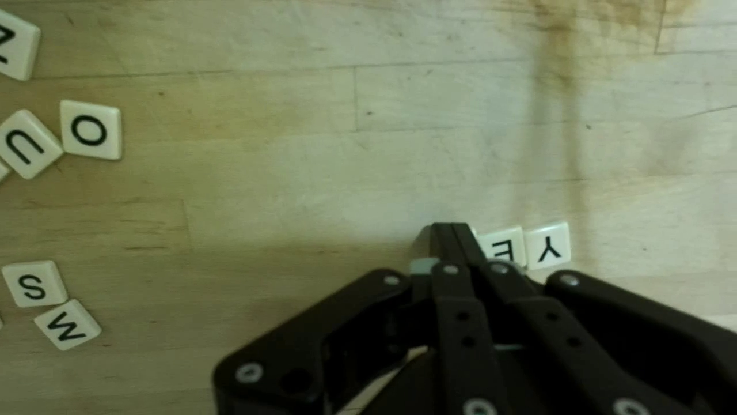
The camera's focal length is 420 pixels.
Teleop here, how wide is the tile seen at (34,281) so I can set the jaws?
~0.8 inches
